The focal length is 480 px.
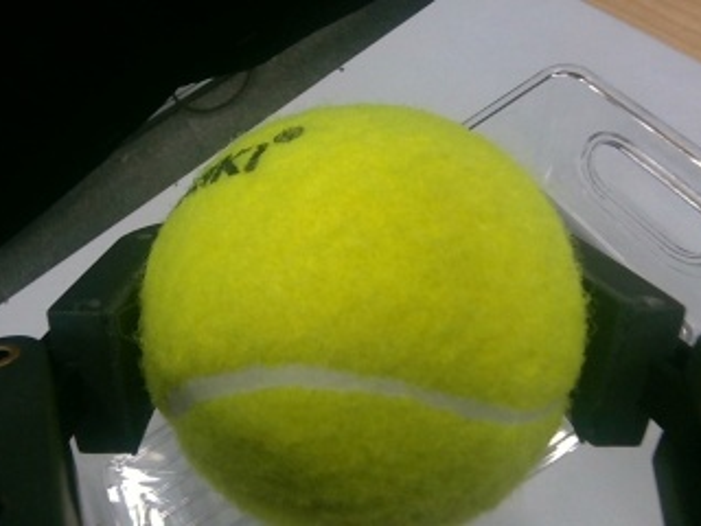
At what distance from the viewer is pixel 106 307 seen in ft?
0.22

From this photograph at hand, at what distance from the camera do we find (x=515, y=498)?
0.617 feet

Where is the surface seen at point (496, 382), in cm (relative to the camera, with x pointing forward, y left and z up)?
(6.1, -1.8, -1.5)

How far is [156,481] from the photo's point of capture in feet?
0.70

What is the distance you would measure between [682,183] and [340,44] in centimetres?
118.5

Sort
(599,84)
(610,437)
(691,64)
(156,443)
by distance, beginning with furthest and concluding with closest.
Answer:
(691,64) → (156,443) → (599,84) → (610,437)

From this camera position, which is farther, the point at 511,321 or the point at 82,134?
the point at 82,134

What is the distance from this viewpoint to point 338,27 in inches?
49.13

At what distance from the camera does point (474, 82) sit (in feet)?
0.93

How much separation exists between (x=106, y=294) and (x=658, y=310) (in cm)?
8.4

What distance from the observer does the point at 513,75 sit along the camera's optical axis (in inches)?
11.04

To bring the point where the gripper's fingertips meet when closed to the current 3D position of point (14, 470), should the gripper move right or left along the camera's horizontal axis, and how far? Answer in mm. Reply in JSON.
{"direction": "left", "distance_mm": 35}

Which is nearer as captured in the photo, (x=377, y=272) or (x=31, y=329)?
(x=377, y=272)

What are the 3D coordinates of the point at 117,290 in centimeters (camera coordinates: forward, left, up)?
(7.3, 3.7, -0.4)

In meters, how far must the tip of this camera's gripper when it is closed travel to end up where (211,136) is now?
1.17

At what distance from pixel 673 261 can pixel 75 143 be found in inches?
48.31

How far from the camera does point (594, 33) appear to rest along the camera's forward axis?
0.28m

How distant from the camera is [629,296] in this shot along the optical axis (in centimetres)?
7.6

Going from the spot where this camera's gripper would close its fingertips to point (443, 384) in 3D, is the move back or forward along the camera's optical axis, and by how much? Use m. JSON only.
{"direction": "back", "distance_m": 0.054}

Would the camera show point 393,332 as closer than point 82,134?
Yes

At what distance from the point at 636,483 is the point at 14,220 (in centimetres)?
134.0

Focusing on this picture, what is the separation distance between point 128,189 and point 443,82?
107.0 cm

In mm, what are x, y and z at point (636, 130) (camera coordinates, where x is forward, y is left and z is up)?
(168, -95, 45)

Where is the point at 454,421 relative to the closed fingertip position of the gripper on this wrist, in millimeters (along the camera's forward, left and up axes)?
(-52, -14, -13)

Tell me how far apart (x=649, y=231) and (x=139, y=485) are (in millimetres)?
253

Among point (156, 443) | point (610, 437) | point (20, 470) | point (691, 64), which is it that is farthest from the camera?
point (691, 64)

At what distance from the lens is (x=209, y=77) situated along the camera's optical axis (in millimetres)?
1208
